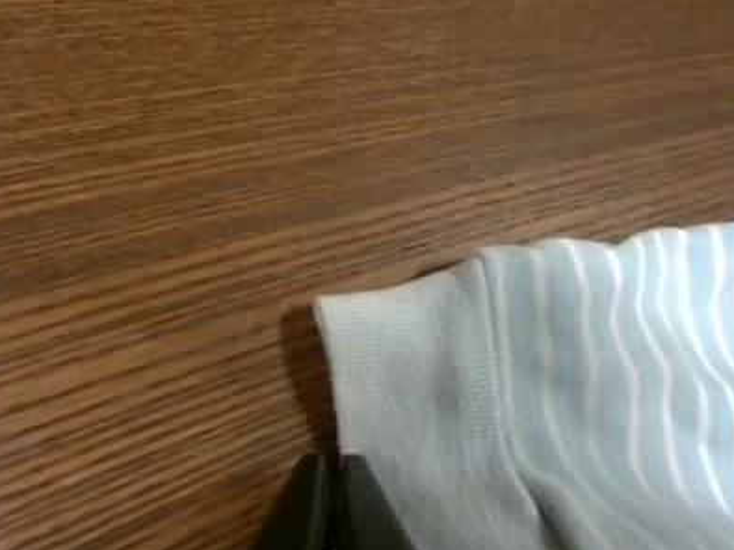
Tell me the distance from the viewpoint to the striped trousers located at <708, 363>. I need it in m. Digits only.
0.147
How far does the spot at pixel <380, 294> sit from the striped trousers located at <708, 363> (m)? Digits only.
0.086
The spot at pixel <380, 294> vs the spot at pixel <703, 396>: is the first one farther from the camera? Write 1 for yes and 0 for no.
0
